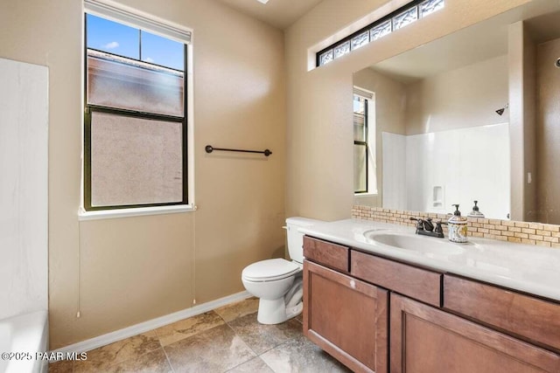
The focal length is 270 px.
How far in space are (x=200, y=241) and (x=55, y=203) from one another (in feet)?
3.34

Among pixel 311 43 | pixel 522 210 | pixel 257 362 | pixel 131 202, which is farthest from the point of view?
pixel 311 43

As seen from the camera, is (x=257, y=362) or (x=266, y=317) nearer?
(x=257, y=362)

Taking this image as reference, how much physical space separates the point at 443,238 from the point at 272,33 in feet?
7.89

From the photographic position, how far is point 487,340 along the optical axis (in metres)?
0.93

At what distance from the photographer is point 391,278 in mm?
1226

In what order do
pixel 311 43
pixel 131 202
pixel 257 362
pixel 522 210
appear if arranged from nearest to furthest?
pixel 522 210
pixel 257 362
pixel 131 202
pixel 311 43

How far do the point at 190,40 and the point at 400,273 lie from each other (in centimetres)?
228

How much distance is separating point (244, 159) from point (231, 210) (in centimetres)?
50

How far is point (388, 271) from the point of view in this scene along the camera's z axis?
1.24m

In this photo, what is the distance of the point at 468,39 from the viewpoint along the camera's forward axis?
150cm

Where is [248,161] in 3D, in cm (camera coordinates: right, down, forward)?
(-30, -24, 254)

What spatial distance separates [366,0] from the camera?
1.93m

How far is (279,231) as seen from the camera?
110 inches

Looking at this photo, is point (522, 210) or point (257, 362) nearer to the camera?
point (522, 210)

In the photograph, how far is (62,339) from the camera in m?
1.73

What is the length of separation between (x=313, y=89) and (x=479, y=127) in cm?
137

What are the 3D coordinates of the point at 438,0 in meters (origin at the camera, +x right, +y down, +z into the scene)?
(0.97, -1.13, 1.62)

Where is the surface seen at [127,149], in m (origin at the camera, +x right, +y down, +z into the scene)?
(-1.14, -0.27, 1.98)

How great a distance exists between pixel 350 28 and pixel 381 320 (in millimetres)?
2068

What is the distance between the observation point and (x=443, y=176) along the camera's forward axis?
1647 millimetres

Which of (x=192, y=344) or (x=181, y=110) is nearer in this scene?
(x=192, y=344)

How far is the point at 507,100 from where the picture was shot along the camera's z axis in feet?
4.49
